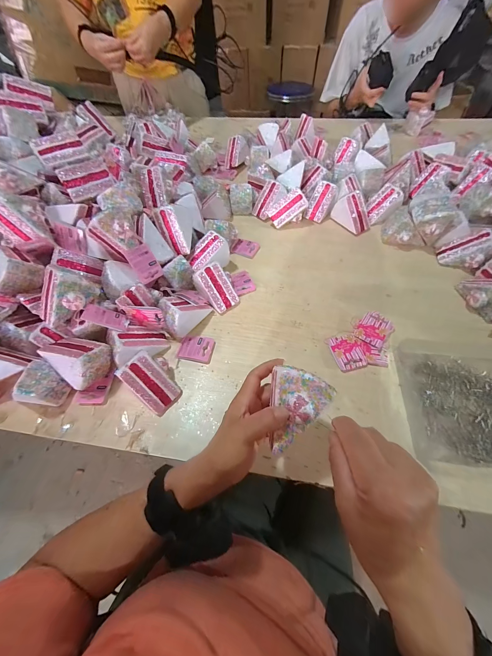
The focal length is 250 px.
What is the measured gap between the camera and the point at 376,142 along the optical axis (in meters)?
0.71

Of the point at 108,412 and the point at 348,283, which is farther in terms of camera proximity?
the point at 348,283

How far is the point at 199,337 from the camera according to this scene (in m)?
0.43

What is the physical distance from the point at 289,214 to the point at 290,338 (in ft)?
1.03

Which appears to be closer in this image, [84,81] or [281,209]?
[281,209]

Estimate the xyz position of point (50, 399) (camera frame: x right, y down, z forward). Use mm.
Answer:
(-274, 100, 346)

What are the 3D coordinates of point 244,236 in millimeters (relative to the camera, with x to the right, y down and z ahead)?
(-2, -214, 580)

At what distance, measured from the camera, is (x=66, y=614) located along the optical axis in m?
0.20

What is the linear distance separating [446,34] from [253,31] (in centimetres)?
119.9

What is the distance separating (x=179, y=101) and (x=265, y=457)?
4.163ft

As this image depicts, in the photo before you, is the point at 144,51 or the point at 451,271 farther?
the point at 144,51

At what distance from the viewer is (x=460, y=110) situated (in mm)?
1769

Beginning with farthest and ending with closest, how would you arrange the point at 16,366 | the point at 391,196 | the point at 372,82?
the point at 372,82
the point at 391,196
the point at 16,366

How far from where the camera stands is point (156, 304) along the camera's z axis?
41.7cm

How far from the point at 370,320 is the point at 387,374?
0.321 feet

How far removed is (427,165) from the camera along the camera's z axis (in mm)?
667

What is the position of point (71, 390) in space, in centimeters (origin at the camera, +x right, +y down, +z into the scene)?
(-26.6, 9.6, 37.6)

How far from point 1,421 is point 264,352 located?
40.0 centimetres

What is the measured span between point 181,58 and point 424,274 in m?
1.12

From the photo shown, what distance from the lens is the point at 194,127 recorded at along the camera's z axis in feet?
3.01

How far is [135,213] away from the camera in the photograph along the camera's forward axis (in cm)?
43.8

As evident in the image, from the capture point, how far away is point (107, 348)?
36.5 centimetres

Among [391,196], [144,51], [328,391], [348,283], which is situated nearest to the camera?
[328,391]
